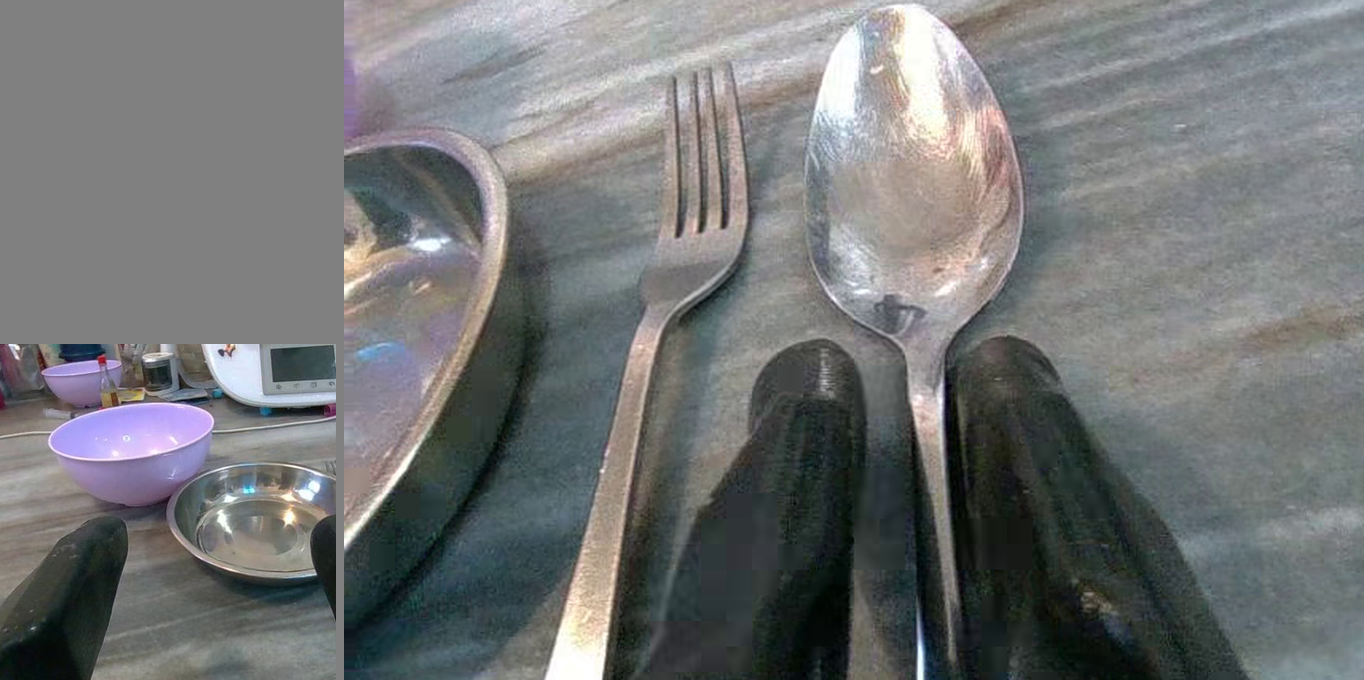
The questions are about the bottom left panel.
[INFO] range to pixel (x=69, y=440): 30 cm
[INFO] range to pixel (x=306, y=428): 41 cm
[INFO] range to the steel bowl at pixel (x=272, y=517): 24 cm
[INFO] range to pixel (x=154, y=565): 22 cm
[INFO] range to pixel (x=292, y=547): 22 cm
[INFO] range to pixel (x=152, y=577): 21 cm
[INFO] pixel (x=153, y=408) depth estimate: 33 cm
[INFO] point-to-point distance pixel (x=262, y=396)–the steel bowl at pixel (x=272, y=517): 26 cm
